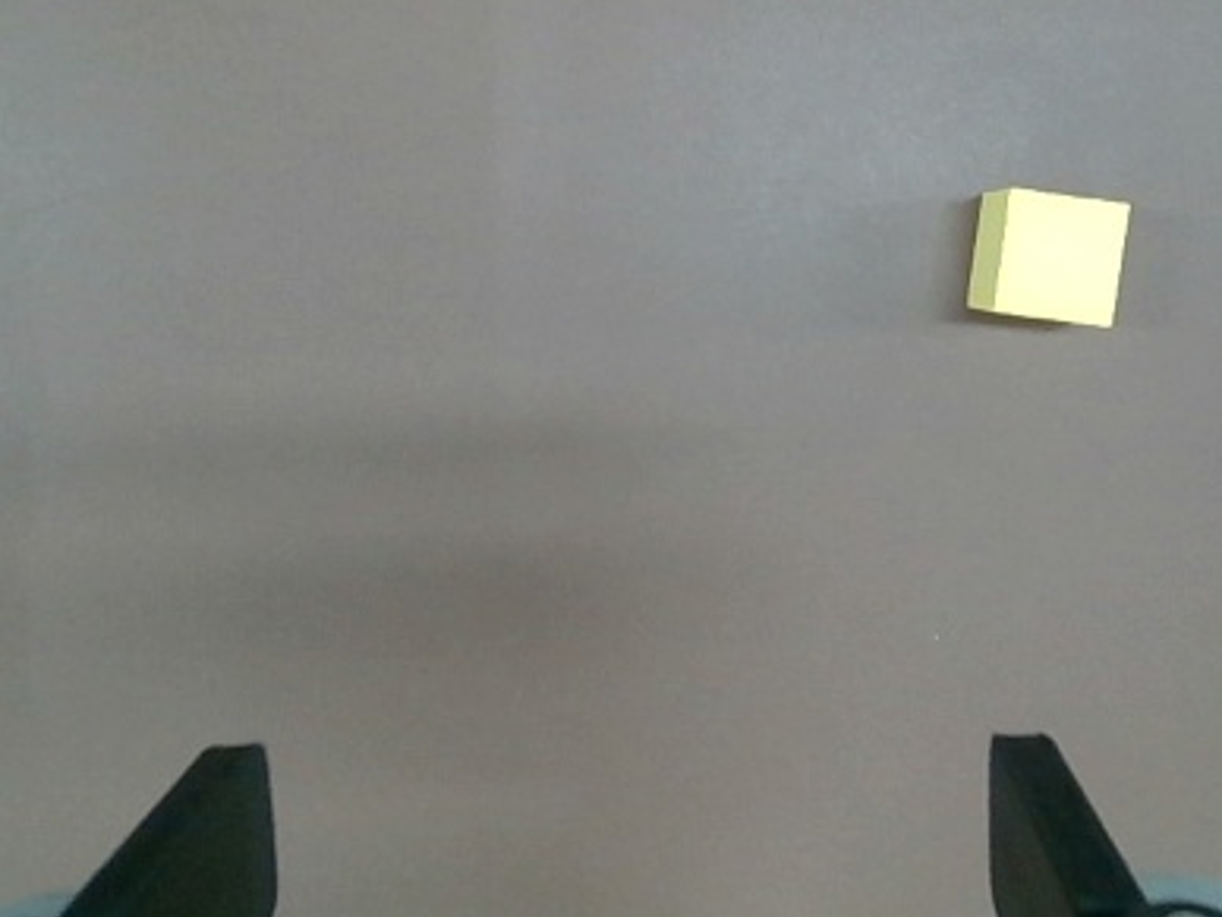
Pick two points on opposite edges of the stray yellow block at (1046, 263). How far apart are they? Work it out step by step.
Real size ≈ 6.3 cm
Edges: (1039, 320), (1057, 192)
Apparent size = √((1057 - 1039)² + (320 - 192)²) = 129 px
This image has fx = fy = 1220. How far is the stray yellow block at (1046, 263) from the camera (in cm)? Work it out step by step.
Distance from the camera = focal length · real size / apparent size = 1220 · 6.3 / 129 = 59.6 cm
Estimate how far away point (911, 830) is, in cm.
67.8
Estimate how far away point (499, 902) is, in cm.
67.8
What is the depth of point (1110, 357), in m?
0.660
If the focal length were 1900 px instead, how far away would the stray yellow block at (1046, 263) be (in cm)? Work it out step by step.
Distance from the camera = focal length · real size / apparent size = 1900 · 6.3 / 129 = 92.8 cm
